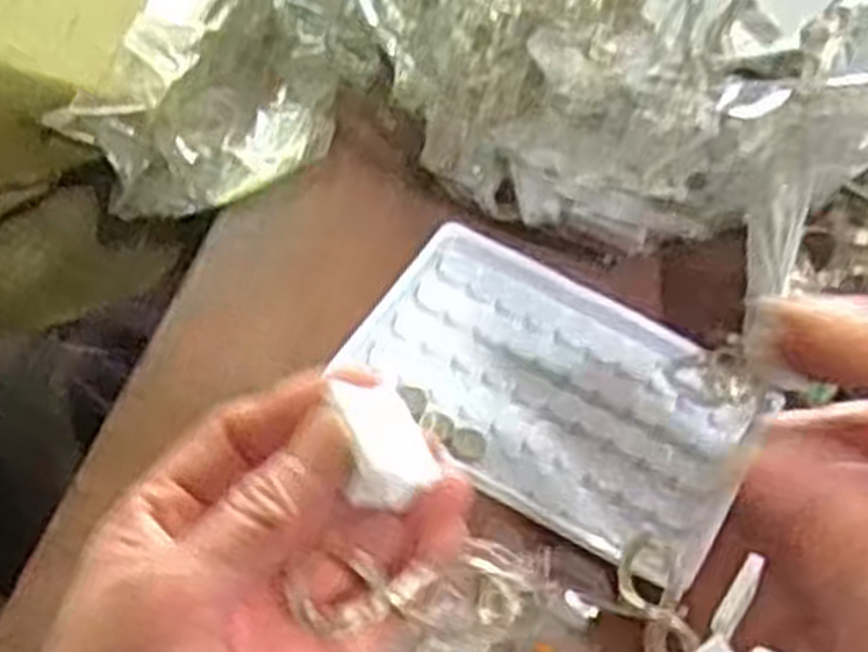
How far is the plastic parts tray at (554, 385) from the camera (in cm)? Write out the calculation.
Opposite edges: (377, 303), (734, 498)
Real size ≈ 13.5 cm
Apparent size = √((734 − 377)² + (498 − 303)²) = 407 px
Focal length ≈ 1190 px
Distance = focal length × real size ÷ apparent size = 1190 × 13.5 ÷ 407 = 39.5 cm
